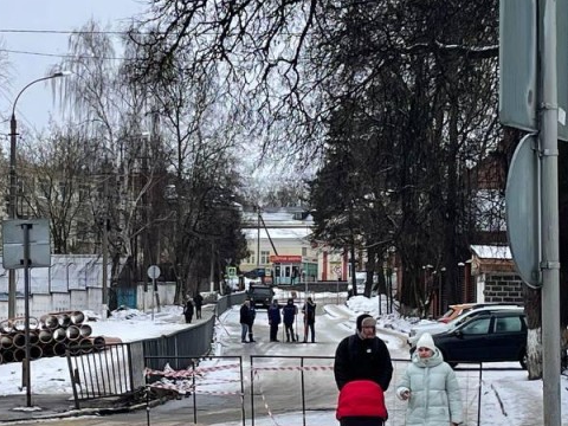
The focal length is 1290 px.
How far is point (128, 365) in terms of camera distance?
28.2 m

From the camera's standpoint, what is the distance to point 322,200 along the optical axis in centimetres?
3325

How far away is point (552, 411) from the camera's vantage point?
5252mm

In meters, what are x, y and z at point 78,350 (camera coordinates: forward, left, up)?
(29.78, 4.80, -3.22)

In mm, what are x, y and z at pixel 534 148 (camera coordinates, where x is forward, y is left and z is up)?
(5342, -1028, 264)

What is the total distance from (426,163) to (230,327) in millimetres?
44831

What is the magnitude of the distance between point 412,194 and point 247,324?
99.2 feet

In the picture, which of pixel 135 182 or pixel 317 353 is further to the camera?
pixel 135 182

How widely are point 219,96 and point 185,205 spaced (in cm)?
4770

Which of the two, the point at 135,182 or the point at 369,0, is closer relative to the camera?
the point at 369,0

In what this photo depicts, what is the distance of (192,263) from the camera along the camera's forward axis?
253 feet

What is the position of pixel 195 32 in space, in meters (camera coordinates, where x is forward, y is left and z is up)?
(20.73, 1.42, 2.90)

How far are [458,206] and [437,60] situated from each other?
31.6 feet

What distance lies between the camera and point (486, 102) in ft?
72.0

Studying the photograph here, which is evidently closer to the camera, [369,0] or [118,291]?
[369,0]

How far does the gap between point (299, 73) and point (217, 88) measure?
1.74m

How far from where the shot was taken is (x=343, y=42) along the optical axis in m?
20.2

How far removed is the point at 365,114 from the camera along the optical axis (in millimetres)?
21458

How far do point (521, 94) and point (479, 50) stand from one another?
1524 centimetres

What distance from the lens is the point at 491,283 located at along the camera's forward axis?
64.2 metres

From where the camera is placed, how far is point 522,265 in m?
5.27

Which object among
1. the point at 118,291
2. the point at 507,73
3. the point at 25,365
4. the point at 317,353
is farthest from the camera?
the point at 118,291

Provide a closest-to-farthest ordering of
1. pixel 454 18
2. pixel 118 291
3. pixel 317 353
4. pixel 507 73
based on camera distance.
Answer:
pixel 507 73 < pixel 454 18 < pixel 317 353 < pixel 118 291
